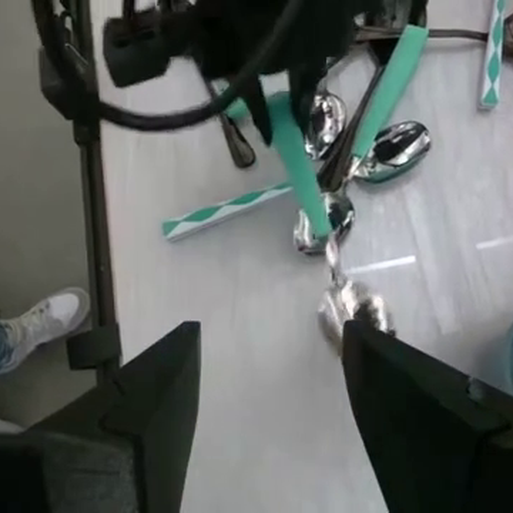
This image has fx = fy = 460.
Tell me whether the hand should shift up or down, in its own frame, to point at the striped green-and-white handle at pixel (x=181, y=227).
Down.
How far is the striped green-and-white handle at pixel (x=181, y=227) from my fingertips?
25.3 cm.
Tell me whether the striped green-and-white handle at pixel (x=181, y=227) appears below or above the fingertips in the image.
Above.
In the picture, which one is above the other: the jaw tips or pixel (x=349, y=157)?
Pixel (x=349, y=157).
